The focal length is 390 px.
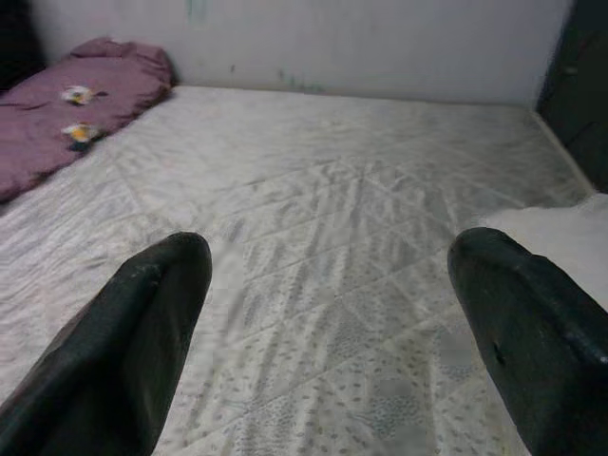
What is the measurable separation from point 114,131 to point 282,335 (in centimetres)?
86.5

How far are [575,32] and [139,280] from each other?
49.84 inches

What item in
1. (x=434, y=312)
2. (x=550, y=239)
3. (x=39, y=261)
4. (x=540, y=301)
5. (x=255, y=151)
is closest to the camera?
(x=540, y=301)

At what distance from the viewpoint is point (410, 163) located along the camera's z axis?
922 mm

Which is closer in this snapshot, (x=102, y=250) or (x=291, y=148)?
(x=102, y=250)

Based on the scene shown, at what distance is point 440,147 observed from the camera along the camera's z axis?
3.234 feet

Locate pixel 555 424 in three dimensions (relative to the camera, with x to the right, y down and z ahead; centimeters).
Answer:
(4.1, 3.2, 6.3)

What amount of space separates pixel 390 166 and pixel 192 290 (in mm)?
871

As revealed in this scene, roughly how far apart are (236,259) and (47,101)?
98.2 centimetres

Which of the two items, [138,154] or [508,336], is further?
[138,154]

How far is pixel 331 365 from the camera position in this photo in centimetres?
50.1

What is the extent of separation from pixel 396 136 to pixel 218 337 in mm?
741

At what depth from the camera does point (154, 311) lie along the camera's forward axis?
0.067m

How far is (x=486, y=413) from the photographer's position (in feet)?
1.492

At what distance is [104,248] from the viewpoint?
0.695 m

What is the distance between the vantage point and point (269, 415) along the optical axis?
44.8 centimetres

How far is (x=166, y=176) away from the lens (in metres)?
0.892

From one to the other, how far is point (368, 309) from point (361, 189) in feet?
1.096

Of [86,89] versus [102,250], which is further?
[86,89]

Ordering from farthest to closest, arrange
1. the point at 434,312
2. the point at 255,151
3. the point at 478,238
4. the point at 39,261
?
the point at 255,151 → the point at 39,261 → the point at 434,312 → the point at 478,238

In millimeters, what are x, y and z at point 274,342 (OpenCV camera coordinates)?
(-43, 155, 528)

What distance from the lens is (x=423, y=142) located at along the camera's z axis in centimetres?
101.2

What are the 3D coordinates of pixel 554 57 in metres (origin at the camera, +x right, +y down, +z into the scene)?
(0.701, -0.484, 1.086)
